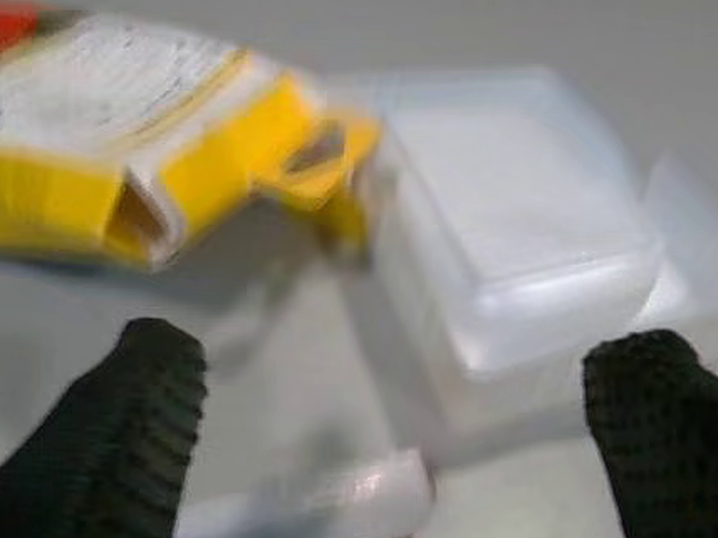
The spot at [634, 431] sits 8.6 cm from the camera.
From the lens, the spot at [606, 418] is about 9.4 cm away.
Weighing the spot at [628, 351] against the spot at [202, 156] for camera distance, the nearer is the spot at [628, 351].
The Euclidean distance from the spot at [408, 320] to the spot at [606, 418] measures 12.5 cm.
